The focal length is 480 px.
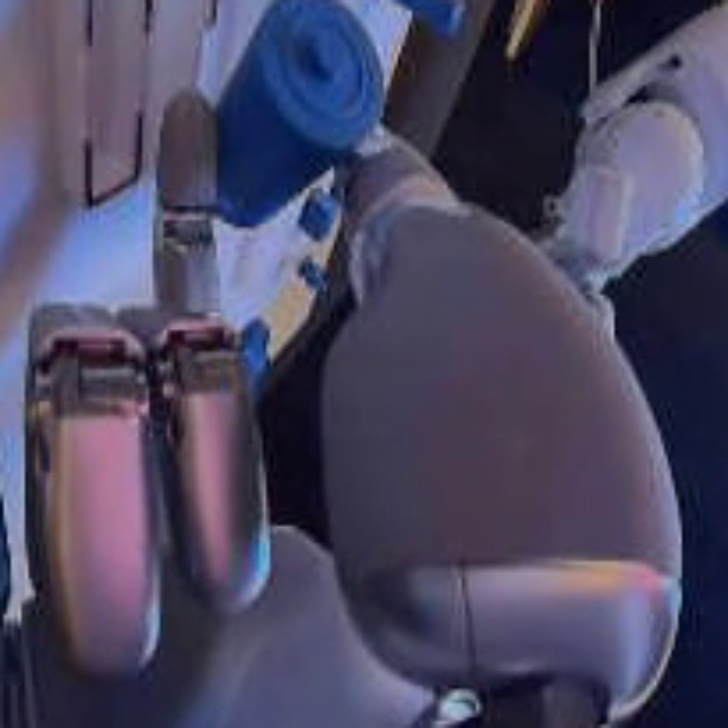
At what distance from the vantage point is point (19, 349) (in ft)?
0.389

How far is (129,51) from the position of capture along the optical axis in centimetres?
8.8

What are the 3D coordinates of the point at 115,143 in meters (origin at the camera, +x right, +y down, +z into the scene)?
(-0.060, -0.042, 0.100)

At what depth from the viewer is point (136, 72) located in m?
0.093

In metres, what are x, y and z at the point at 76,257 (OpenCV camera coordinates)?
(-0.085, -0.024, 0.123)

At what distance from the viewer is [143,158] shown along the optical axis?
4.44 inches

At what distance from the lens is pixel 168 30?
0.093 meters

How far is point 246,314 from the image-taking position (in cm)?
30.1

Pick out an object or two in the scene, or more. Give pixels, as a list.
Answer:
- blue cylinder (289,104)

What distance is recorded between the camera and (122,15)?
8.0 cm

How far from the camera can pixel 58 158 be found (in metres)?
0.098
